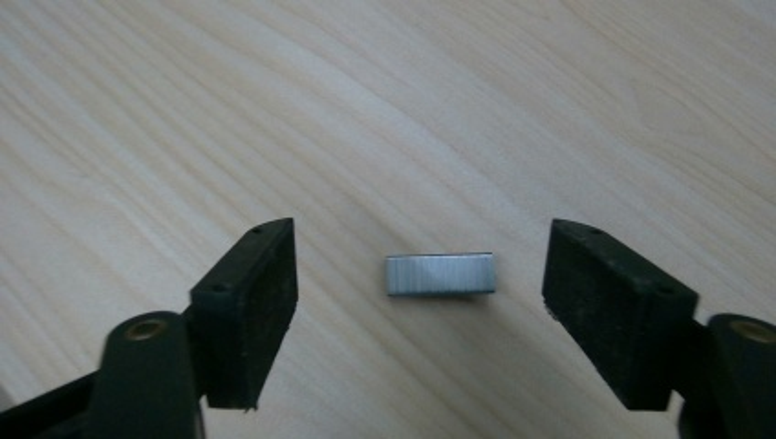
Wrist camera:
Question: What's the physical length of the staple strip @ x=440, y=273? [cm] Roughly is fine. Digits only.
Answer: 3

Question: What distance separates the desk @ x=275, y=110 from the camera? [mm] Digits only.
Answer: 149

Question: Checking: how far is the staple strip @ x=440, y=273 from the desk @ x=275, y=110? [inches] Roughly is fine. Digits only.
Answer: 3

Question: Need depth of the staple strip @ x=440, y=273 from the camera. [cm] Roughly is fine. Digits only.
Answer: 13

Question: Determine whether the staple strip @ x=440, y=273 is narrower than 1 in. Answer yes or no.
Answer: Yes.

